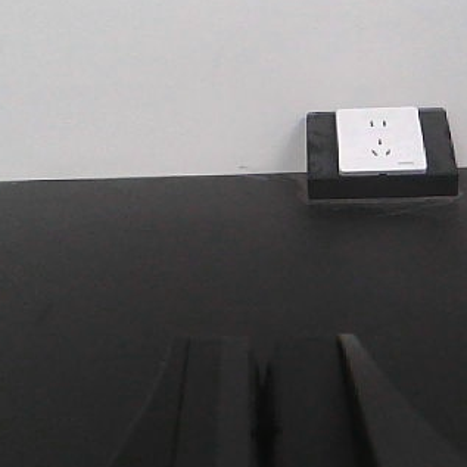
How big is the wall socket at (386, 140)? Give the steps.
Physical size ≈ 8.3 cm
Edges: (338, 142), (422, 139)
Size in pixels = √((422 − 338)² + (142 − 139)²) = 84 px
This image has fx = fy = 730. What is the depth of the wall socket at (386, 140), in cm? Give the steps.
Distance = focal length × physical size ÷ size in pixels = 730 × 8.3 ÷ 84 = 72.1 cm
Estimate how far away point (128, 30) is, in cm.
76.2
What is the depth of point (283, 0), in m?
0.747
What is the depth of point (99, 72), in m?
0.780
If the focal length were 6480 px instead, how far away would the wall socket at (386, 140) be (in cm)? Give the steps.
Distance = focal length × physical size ÷ size in pixels = 6480 × 8.3 ÷ 84 = 640.3 cm
